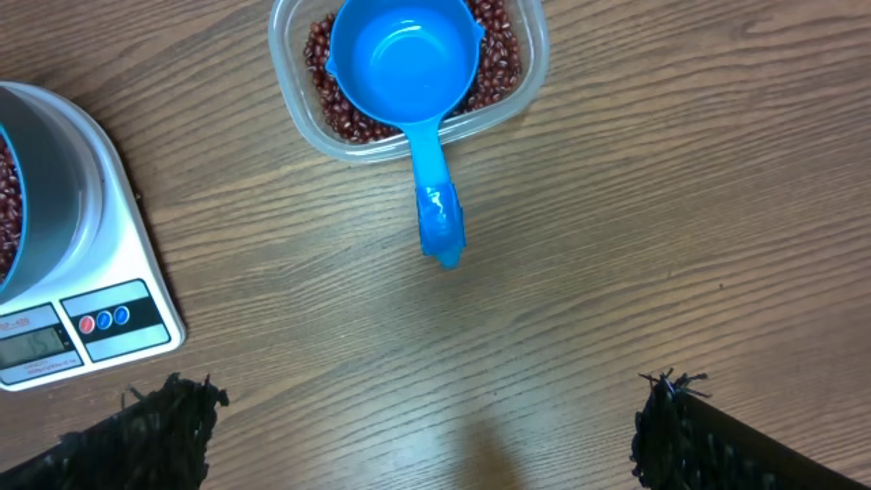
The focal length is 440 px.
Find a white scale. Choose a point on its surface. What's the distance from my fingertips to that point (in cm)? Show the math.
Where the fingertips would meet: at (430, 405), depth: about 9.5 cm
White scale: at (95, 320), depth: about 33.6 cm
Ahead = object depth - fingertip depth = 33.6 - 9.5 = 24.1 cm
Right of the fingertips: about -25.8 cm
Down from the fingertips: about 2.5 cm
Total distance = sqrt(ahead^2 + right^2 + down^2) = sqrt(24.1^2 + (-25.8)^2 + 2.5^2) = 35.4 cm
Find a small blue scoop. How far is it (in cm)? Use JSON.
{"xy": [406, 41], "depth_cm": 29.2}
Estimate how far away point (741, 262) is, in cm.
34.7
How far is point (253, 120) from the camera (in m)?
0.333
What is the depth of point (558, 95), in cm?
33.1
